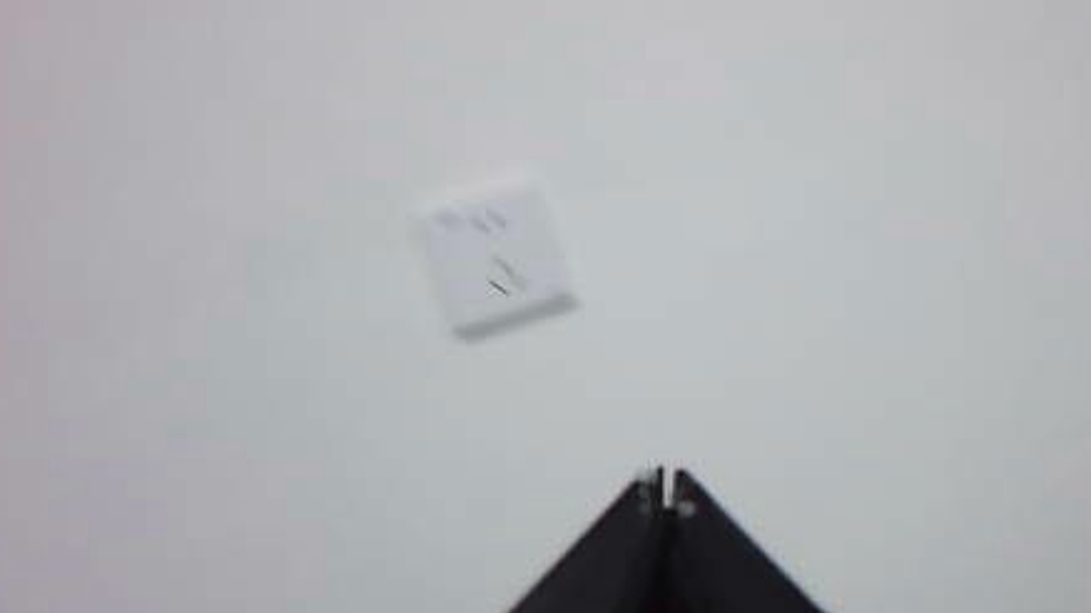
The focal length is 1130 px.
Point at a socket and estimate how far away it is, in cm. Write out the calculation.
Position in the image: (496, 257)
Edges: (471, 187), (515, 325)
Apparent span = sqrt((515 - 471)**2 + (325 - 187)**2) = 145 px
Physical span ~ 9.8 cm
Distance = focal length * physical span / apparent span = 1130 * 9.8 / 145 = 76.4 cm
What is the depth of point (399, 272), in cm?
76.1
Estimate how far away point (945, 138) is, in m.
0.827
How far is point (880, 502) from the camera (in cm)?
83.9
